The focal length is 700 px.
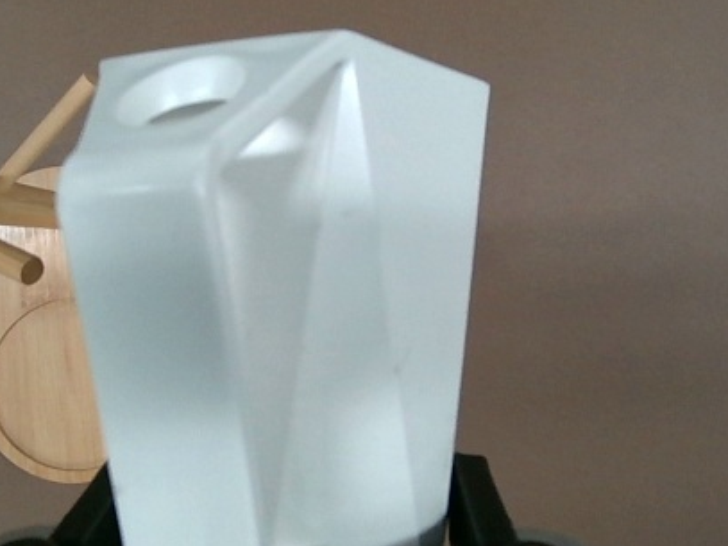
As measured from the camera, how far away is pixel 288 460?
11.2cm

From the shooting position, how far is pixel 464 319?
0.130m

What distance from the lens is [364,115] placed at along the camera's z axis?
105 millimetres

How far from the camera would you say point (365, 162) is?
0.107 metres

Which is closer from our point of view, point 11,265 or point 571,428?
point 11,265

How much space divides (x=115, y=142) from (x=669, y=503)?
0.542 metres

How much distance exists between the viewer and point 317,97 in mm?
102

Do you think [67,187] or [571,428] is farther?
[571,428]

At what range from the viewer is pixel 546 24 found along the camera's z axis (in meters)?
0.505

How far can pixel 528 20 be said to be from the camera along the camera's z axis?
503mm

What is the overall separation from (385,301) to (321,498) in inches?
1.39

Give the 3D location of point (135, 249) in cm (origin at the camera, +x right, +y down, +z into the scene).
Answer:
(-3.0, -0.3, 8.9)

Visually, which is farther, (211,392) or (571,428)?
(571,428)

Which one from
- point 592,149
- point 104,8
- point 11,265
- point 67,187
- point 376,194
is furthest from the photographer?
point 592,149

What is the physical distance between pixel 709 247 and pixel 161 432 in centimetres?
51.4

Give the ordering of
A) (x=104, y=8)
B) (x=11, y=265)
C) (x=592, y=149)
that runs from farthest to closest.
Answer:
(x=592, y=149) → (x=104, y=8) → (x=11, y=265)

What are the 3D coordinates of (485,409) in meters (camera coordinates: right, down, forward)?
(0.088, 0.098, 0.511)

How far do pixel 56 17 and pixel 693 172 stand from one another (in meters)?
0.475

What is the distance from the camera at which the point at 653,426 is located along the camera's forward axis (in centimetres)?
52.4

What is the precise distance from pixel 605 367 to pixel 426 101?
446 mm

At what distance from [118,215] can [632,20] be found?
20.26 inches

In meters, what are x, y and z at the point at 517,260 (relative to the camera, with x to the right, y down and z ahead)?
(0.112, -0.010, 0.509)

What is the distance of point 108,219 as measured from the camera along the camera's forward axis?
88mm
